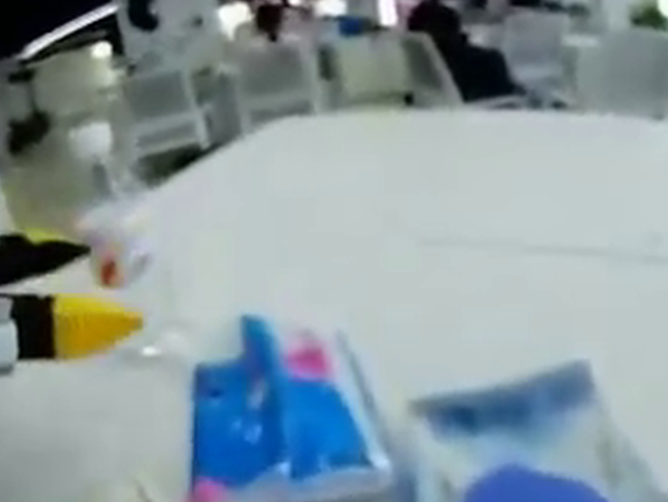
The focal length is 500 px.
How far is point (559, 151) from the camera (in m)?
0.624
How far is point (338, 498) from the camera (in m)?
0.238
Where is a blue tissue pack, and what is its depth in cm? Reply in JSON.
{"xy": [289, 437], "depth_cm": 23.8}
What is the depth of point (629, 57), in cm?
170.6
